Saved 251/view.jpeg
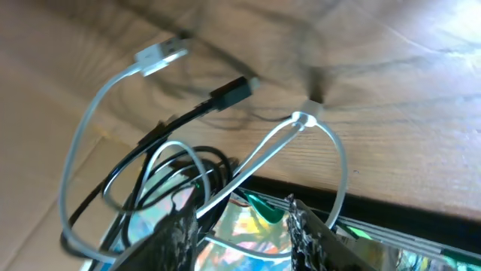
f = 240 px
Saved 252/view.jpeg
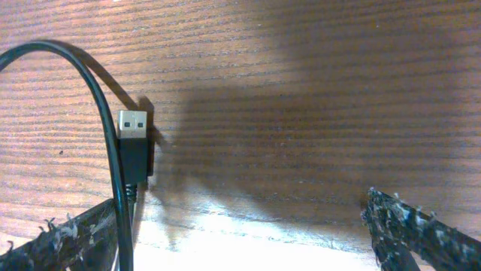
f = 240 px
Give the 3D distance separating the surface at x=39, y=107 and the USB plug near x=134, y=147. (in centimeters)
7.0 centimetres

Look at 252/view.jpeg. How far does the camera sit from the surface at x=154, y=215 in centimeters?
12.0 centimetres

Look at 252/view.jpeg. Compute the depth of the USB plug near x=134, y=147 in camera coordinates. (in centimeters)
10.6 centimetres

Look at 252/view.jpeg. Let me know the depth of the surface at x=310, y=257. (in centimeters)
10.6 centimetres

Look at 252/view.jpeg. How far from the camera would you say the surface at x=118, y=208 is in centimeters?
9.1 centimetres

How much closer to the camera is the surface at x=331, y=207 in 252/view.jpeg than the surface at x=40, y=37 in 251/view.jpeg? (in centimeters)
13.8 centimetres

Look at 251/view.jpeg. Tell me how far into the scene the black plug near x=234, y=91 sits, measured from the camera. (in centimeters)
12.7 centimetres

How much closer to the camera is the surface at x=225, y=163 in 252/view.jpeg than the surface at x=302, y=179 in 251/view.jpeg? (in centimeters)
14.3 centimetres

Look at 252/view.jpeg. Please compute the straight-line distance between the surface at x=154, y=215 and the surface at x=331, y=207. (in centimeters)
8.4 centimetres

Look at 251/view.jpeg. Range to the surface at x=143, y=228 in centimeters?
92.0 centimetres

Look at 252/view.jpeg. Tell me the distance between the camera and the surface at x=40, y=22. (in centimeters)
12.8 centimetres

